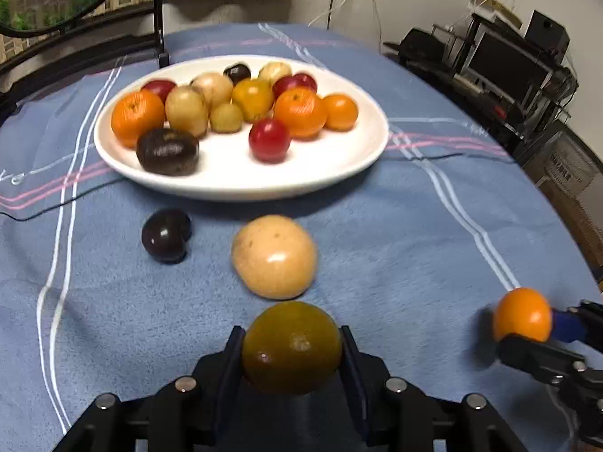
If a push sent the olive-yellow fruit seen at (292, 347) sliding away from the dark plum, which direction would it head from the camera's viewpoint, left or right? Right
A person stands in front of the camera, facing it. Which of their hands, left or right, is farther from the dark plum? Left
If the camera fired its flash, would the dark plum catch less of that light than the olive-yellow fruit seen at (292, 347)? Yes
